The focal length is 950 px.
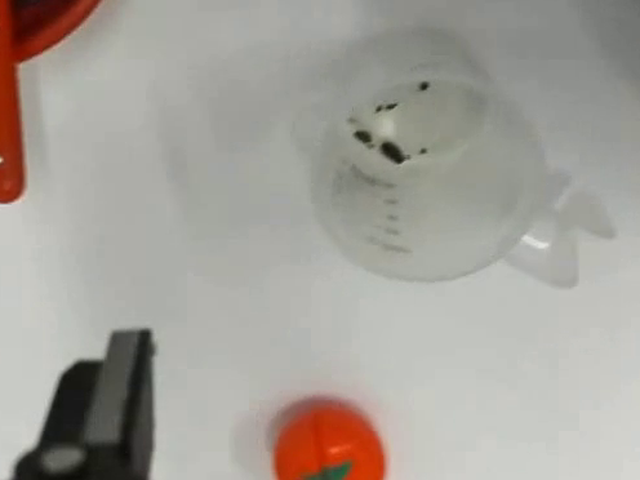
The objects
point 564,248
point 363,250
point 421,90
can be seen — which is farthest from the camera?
point 564,248

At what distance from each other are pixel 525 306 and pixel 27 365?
0.27 meters

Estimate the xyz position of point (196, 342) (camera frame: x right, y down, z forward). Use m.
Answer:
(-0.067, 0.055, 0.503)

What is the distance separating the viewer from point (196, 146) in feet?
1.48

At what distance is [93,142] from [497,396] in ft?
0.82

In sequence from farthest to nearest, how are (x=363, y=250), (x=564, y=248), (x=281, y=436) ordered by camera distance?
(x=281, y=436) → (x=564, y=248) → (x=363, y=250)

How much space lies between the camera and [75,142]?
0.45m

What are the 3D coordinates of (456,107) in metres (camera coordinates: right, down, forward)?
(0.060, -0.059, 0.434)

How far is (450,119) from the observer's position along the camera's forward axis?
1.432 ft

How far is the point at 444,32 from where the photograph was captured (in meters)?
0.42

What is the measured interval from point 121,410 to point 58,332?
396 millimetres

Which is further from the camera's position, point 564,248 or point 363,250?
point 564,248

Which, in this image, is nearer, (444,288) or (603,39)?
(603,39)

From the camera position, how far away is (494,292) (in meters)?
0.48

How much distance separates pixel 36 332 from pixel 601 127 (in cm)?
30.5

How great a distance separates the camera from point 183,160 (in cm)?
45.4

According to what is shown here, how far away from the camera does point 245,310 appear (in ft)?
1.62

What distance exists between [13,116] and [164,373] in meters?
0.20

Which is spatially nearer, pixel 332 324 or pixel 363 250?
pixel 363 250

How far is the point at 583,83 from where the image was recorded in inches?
16.96

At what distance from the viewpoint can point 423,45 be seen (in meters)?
0.42

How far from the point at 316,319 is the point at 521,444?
0.14m

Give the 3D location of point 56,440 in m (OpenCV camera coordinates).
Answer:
(-0.035, 0.027, 0.123)
